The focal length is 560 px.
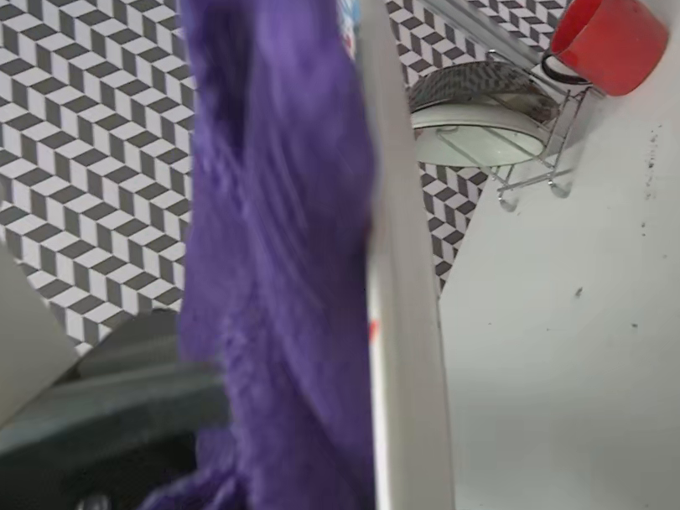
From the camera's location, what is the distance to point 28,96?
71.4cm

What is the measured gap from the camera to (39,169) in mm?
717

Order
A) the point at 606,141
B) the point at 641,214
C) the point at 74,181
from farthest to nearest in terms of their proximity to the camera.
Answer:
the point at 74,181
the point at 606,141
the point at 641,214

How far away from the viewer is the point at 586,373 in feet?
1.33

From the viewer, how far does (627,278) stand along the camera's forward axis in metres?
0.41

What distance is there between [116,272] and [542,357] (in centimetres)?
52.8

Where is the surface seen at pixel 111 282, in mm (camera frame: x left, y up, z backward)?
(280, -30, -737)

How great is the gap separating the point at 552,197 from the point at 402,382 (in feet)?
1.80

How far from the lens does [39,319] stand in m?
0.16

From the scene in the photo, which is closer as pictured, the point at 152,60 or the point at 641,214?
the point at 641,214

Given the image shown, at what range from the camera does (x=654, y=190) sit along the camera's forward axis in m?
0.42

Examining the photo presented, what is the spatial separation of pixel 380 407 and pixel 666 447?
32.1 cm

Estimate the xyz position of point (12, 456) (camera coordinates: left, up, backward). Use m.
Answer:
(0.068, -0.039, -0.129)

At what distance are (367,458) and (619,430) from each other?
339mm

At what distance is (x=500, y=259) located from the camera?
0.62m

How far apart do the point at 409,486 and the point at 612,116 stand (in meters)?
0.55

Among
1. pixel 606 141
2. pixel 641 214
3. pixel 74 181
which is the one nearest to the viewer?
pixel 641 214

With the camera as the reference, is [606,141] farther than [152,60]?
No

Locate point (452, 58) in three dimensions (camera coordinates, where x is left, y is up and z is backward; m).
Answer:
(-0.181, 0.288, -0.851)

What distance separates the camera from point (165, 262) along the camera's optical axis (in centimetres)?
75.3

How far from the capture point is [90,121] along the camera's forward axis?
730mm

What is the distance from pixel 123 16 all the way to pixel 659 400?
0.73 m
